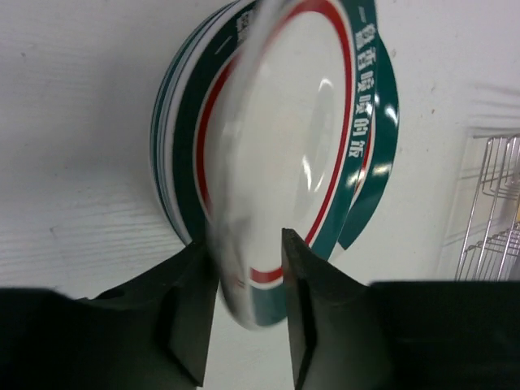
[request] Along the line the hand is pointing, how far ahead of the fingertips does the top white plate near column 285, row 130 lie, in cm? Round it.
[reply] 11
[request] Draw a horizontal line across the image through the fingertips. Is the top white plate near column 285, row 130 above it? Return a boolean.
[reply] True
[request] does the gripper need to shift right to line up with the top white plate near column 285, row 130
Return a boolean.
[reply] True
